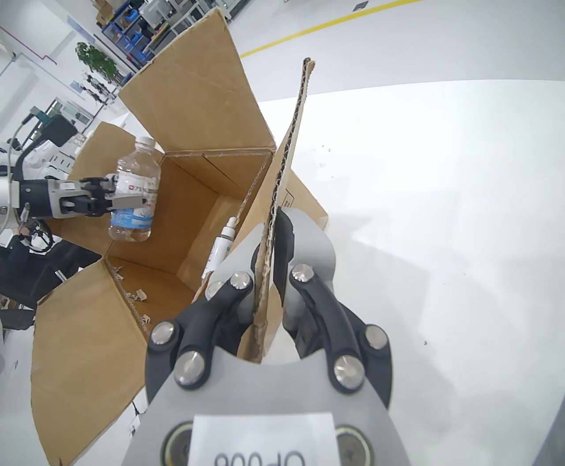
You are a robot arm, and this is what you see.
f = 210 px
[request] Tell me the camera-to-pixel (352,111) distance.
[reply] It's roughly 40.2 cm from the lens.
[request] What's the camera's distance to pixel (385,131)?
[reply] It's 34.3 cm away.
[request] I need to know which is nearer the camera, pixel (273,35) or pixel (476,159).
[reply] Pixel (476,159) is closer.
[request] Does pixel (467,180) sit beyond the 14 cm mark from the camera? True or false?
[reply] True
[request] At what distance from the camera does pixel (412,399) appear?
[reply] Pixel (412,399) sits about 19.9 cm away.
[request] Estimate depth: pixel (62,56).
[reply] Close to 445.9 cm.
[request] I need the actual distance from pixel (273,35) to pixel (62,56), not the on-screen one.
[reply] It comes to 565.1 cm.
